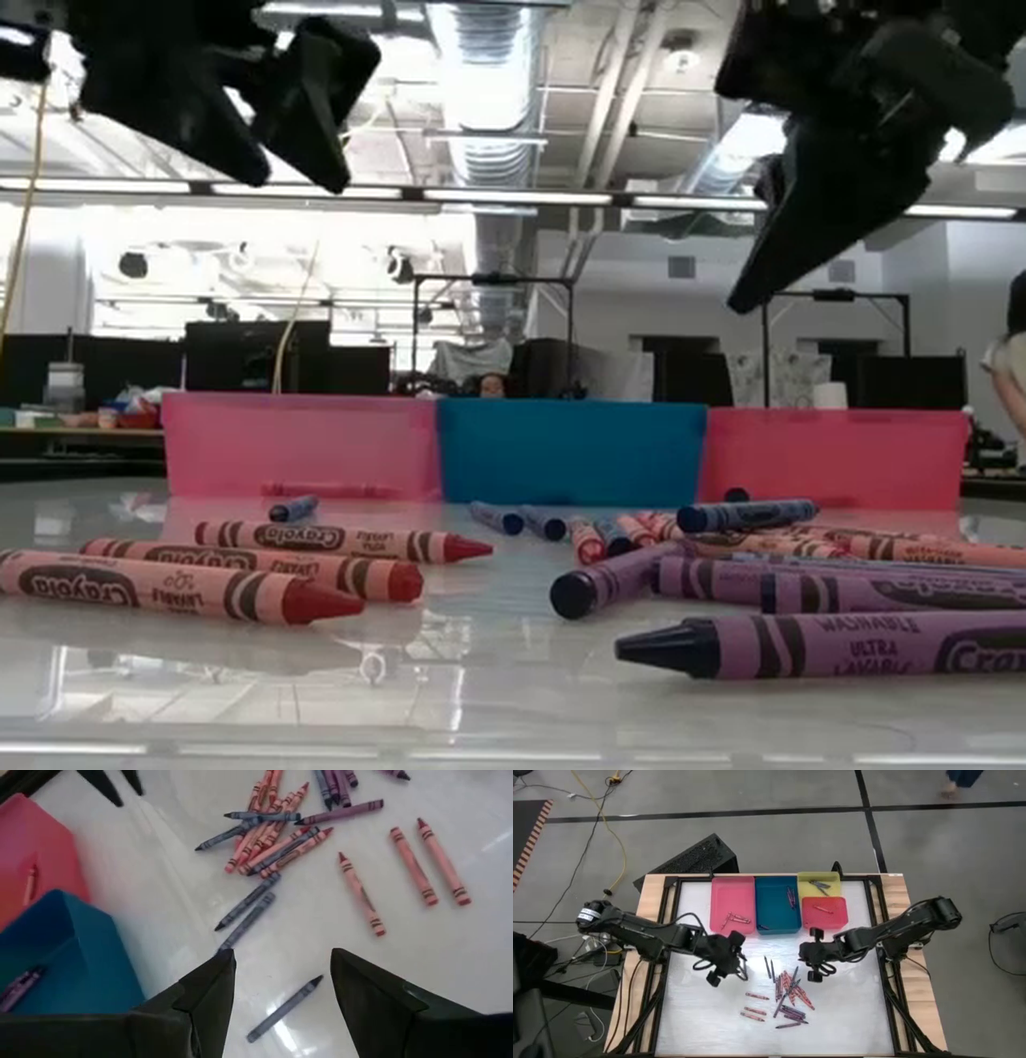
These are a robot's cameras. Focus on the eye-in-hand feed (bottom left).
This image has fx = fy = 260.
Looking at the gripper, is the dark blue crayon at 285,1008 off to its left or its right?

right

wrist camera vertical offset from the gripper axis to the dark blue crayon at 285,1008
No need to be exact.

down by 113 millimetres

The dark blue crayon at 285,1008: still ahead of the fingertips after they advance 180 millimetres in the direction they face?

no

